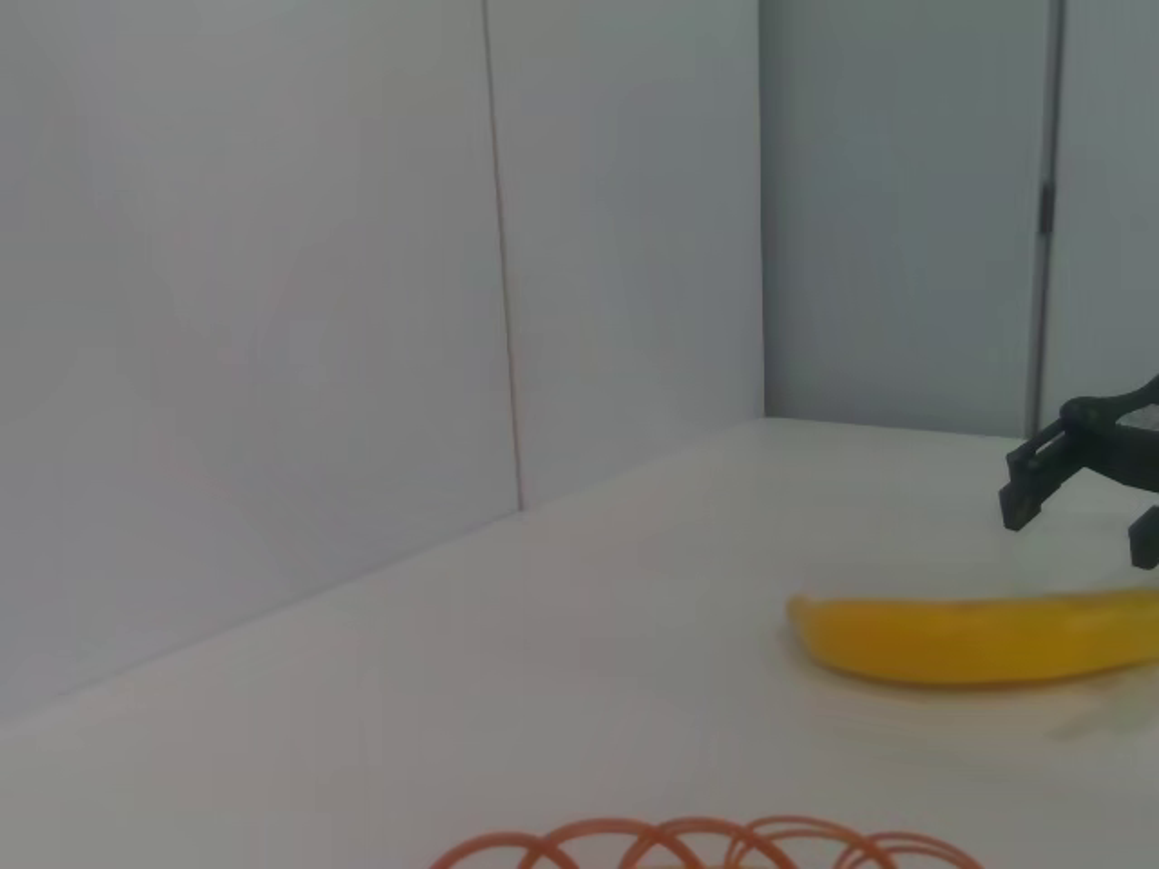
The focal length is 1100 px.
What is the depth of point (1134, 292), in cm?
92.5
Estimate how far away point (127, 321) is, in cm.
57.0
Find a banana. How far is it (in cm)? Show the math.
Pixel: (1060, 634)
Opposite edges: (973, 602), (974, 684)
Apparent size = sqrt((974 - 973)^2 + (684 - 602)^2) = 82 px
Actual size ≈ 3.6 cm
Depth = focal length * actual size / apparent size = 1100 * 3.6 / 82 = 48.3 cm
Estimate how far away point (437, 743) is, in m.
0.486
